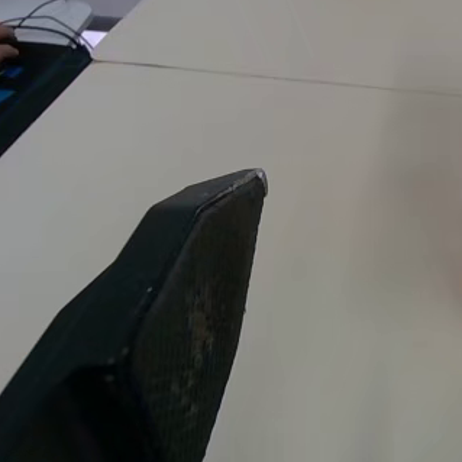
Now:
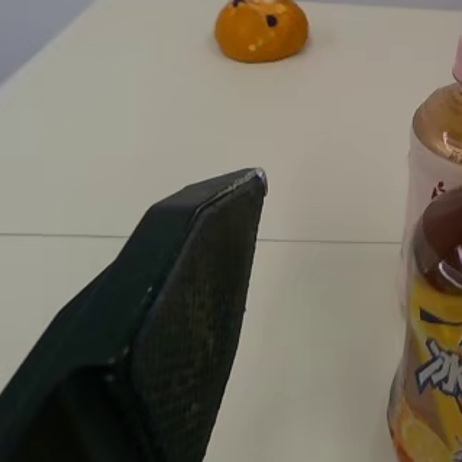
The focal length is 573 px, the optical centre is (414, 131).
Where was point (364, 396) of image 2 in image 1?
[456, 177]
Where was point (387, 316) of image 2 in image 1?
out of view
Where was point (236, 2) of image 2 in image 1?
out of view
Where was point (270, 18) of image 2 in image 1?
out of view
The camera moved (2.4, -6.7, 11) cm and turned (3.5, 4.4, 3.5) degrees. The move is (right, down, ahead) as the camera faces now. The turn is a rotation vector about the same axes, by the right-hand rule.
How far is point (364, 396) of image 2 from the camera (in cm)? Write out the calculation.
Same point in image 1: (456, 177)
Lens distortion: small
With the camera's turn undone = (456, 177) rotated by (-3.5, -4.4, -3.5) degrees = (416, 211)
Shift in y = 211 - 396 = -185 px
Pixels from centre = 211 - 131 = 80 px
Depth = (focal length × move down - pixels from centre × move ahead) / shift = (573 × (-6.7) - 80 × 11) / (-185) = (-3839.1 - 880) / (-185) = -4719.1 / (-185) = 25.5 cm
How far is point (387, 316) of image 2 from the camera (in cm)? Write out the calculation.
Same point in image 1: out of view, so can't triangulate
Estimated depth ≈ 29.2 cm
